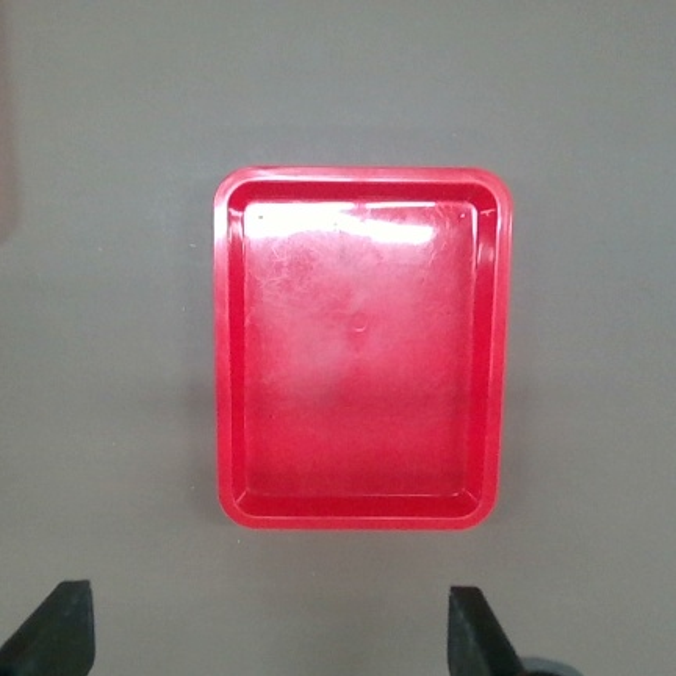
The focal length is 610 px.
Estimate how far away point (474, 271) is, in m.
0.567
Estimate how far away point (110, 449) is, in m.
0.598
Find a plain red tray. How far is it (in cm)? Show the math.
Location: (360, 345)
Opposite edges: (360, 528), (363, 168)
Apparent size = √((363 - 360)² + (528 - 168)²) = 360 px
Actual size ≈ 32.9 cm
Distance = focal length · actual size / apparent size = 610 · 32.9 / 360 = 55.7 cm
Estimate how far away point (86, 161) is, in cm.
55.5
